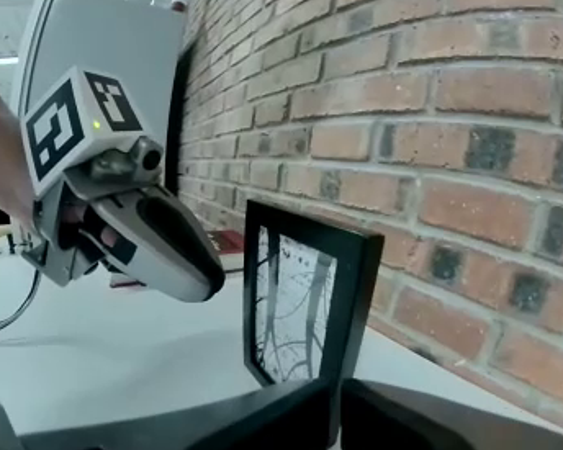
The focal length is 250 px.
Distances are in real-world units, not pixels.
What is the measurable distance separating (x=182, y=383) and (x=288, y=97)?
0.428 metres

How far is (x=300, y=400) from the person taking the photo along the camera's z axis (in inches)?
3.07

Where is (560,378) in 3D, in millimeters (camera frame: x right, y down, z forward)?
(237, 129, 103)

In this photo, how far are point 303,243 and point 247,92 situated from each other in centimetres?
50.0

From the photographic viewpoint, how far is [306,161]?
1.242 feet

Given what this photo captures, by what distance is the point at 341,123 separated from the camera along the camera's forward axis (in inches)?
12.61

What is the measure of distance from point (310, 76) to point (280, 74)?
0.290ft

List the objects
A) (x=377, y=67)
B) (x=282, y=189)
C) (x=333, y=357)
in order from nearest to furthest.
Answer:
1. (x=333, y=357)
2. (x=377, y=67)
3. (x=282, y=189)

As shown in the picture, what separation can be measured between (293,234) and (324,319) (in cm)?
5.3

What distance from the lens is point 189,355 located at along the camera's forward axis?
227mm

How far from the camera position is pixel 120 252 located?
0.554 ft

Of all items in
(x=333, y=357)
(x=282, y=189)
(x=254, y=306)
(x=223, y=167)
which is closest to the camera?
(x=333, y=357)

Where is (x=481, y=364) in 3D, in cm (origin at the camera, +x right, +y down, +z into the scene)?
(19.2, 13.4, 16.7)

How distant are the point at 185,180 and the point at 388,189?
83.5cm

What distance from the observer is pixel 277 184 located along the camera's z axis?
0.444 m

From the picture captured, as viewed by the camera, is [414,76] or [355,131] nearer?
[414,76]

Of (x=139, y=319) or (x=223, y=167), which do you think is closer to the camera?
(x=139, y=319)

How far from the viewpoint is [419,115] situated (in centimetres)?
22.9

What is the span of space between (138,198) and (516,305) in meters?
0.336

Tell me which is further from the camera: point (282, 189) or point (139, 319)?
point (282, 189)

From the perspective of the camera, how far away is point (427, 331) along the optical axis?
0.718 feet

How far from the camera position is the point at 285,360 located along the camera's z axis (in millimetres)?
163

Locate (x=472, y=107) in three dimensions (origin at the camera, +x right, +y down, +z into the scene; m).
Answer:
(0.171, -0.120, 0.183)
